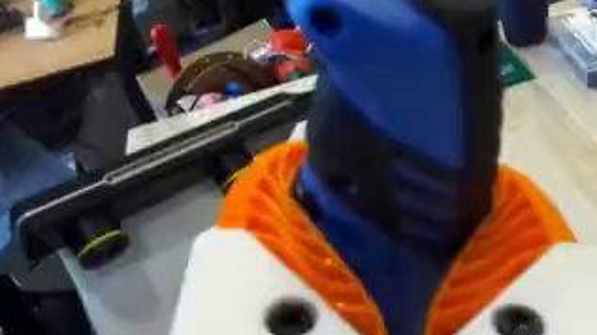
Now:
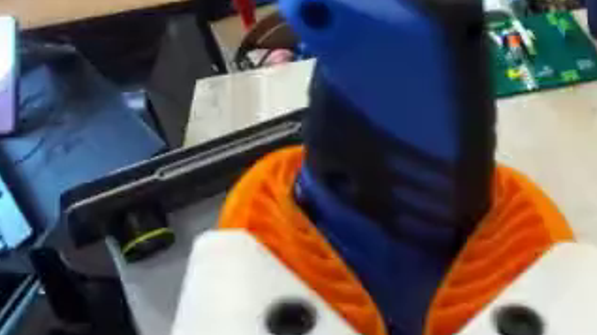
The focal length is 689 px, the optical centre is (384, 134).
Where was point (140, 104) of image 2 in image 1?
[70, 165]
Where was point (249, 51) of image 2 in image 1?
[179, 98]
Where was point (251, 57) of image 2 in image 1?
[181, 103]
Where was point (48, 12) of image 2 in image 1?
out of view
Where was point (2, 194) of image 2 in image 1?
out of view
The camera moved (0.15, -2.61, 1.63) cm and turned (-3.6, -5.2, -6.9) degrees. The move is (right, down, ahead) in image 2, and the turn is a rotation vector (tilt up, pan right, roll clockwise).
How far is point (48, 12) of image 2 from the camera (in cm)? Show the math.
Same point in image 1: out of view, so can't triangulate
Depth ~ 140.6 cm
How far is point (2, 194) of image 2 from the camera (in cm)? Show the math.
Same point in image 1: out of view, so can't triangulate
Depth ~ 73.7 cm
